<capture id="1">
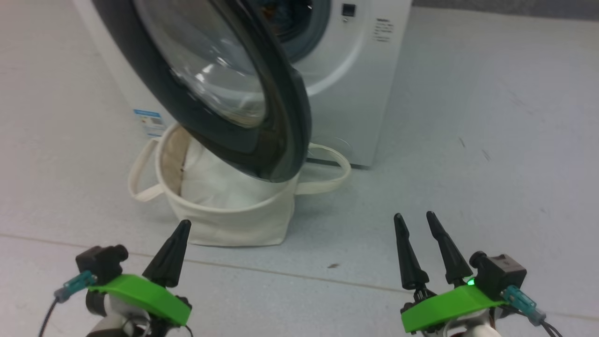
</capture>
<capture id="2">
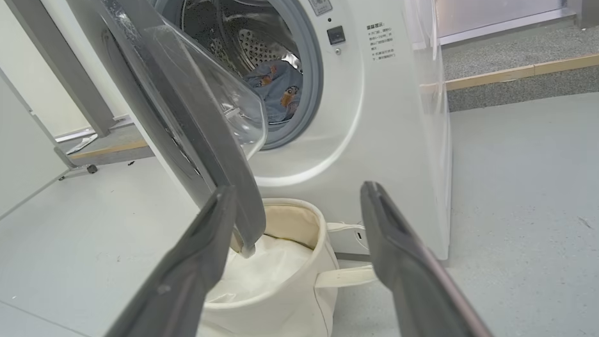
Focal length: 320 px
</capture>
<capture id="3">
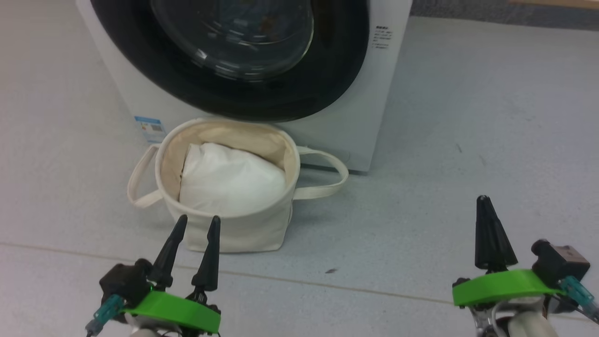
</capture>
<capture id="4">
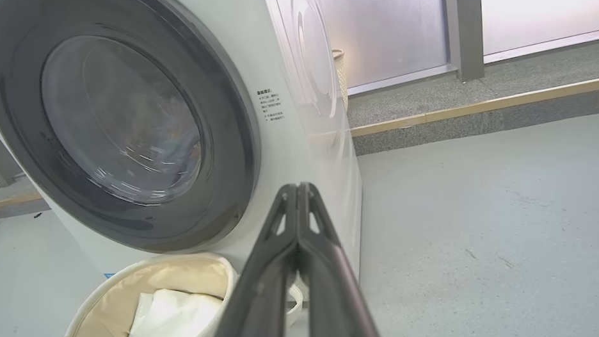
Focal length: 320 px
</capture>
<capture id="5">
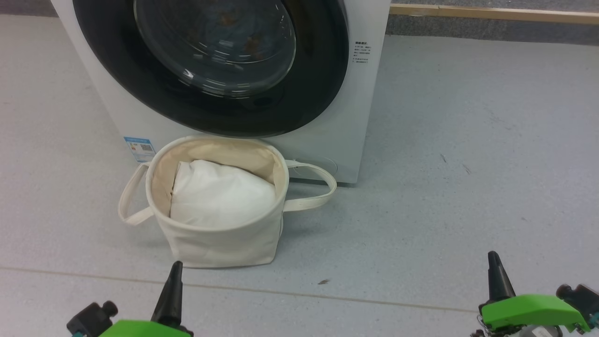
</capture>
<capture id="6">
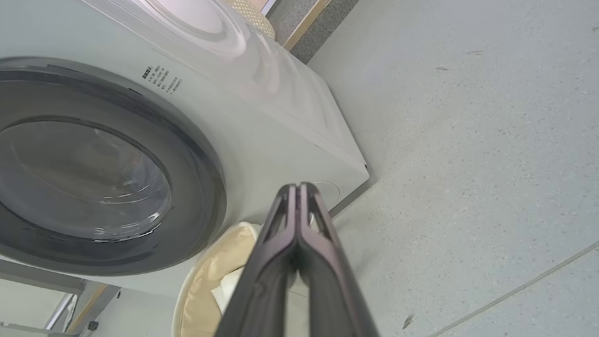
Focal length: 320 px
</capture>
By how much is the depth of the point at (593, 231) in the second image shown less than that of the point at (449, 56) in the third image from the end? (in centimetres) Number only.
71.1
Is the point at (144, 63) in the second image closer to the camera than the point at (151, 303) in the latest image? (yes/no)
yes
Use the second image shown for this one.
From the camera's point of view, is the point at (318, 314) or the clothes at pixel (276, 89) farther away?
clothes at pixel (276, 89)
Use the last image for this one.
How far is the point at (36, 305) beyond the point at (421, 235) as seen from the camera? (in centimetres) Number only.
146.8
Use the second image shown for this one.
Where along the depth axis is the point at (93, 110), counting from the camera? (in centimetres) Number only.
200.9
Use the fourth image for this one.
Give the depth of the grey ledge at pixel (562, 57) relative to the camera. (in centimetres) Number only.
115.5
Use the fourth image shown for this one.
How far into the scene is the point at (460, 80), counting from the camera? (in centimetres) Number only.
123.6
